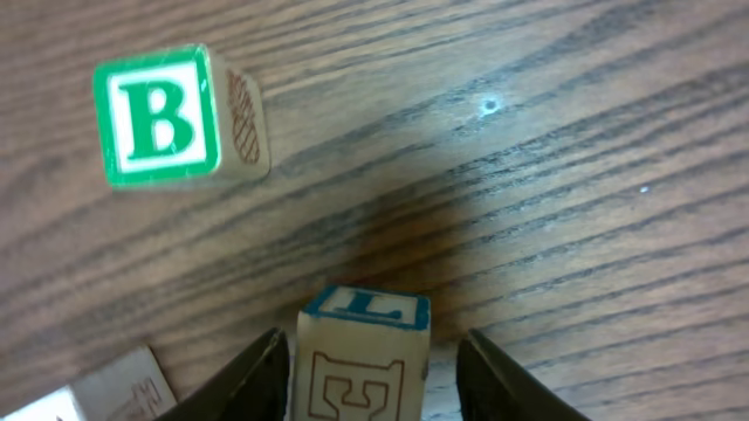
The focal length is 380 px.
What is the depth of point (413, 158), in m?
0.11
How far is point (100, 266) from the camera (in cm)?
12.5
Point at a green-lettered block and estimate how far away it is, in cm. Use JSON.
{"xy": [178, 99], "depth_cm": 8.7}
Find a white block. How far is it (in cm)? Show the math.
Location: (363, 328)
Edge pixels: (297, 352), (427, 361)
Apparent size = √((427 − 297)² + (361 − 352)²) = 130 px
Real size ≈ 2.9 cm
Distance from the camera = focal length × real size / apparent size = 380 × 2.9 / 130 = 8.5 cm
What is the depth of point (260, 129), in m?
0.11
